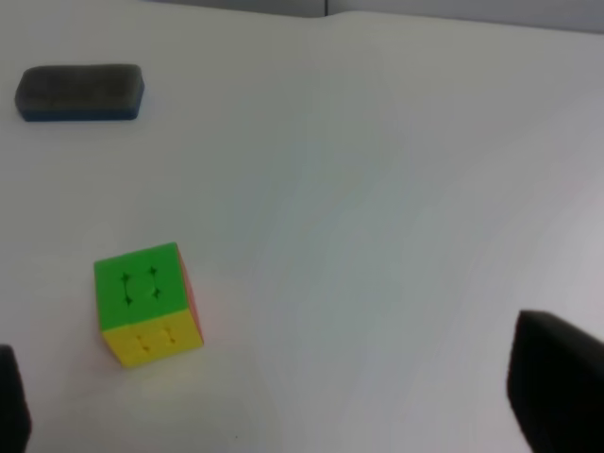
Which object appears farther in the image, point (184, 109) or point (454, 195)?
point (184, 109)

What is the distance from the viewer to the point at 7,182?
0.492 meters

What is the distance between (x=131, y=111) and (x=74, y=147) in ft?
0.197

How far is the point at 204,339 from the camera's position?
400 millimetres

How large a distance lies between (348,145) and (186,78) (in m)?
0.183

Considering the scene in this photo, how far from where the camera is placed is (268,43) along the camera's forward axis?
0.603 m

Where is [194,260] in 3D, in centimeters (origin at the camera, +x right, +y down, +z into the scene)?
(-8.6, 1.6, 44.1)

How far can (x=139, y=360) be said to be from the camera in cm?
38.1

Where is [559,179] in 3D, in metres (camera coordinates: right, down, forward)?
(0.208, -0.049, 0.483)

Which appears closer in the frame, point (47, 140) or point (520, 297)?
point (520, 297)

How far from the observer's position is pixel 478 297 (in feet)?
1.368

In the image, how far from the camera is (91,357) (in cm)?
39.5

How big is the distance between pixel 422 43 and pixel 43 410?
1.570ft

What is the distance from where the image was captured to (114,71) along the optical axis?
1.832ft

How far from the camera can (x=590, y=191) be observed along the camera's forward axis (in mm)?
476

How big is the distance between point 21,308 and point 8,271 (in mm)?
37

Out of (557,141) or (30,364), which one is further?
(557,141)

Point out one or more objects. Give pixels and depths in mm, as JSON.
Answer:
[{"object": "eraser", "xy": [79, 92], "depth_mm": 543}]
